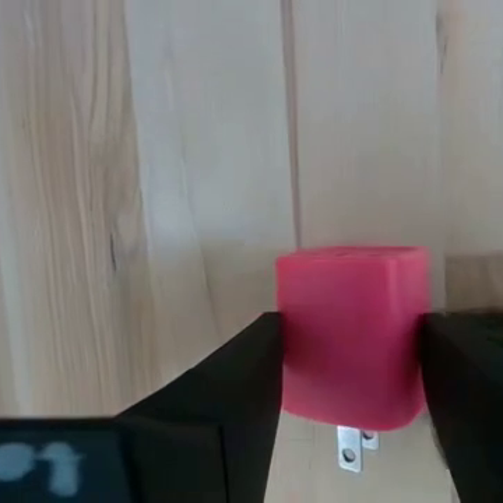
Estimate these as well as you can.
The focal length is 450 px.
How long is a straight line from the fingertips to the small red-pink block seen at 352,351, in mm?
12 mm
